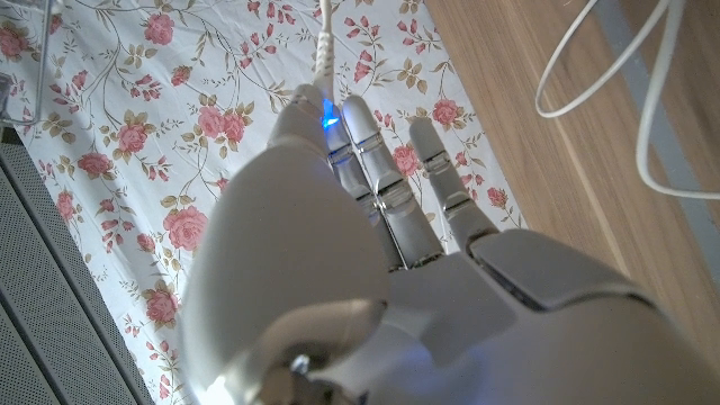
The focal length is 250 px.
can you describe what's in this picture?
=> a silvery grey robotic hand reaches over a white cloth printed with pink roses, with its fingertips at the end of a white cable that glows blue. to the right is a wood-grain surface with a loose white cord on it, and a dark perforated panel sits at the lower left.
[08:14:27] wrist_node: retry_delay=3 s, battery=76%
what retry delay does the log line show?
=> 3 s
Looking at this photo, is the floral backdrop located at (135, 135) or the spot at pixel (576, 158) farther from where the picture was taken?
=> the floral backdrop located at (135, 135)
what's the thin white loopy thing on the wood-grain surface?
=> it's a white cord or cable.
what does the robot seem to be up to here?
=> it seems to be gripping or handling the lit end of a white cable.
